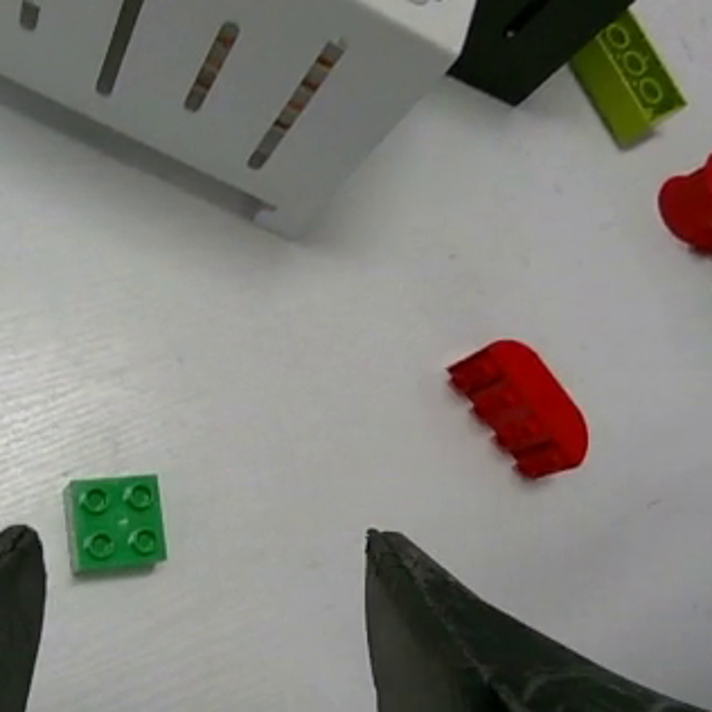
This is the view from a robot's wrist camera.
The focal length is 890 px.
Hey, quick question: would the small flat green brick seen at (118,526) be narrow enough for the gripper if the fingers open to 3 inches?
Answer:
yes
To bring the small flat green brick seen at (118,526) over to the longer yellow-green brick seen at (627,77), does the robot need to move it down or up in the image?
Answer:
up
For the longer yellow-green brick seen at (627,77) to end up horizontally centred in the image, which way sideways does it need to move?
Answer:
left
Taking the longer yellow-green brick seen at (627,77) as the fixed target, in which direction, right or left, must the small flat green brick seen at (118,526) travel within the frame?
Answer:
right
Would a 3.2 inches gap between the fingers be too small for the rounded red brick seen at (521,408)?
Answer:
no
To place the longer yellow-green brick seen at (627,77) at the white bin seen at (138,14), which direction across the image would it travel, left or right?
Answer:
left
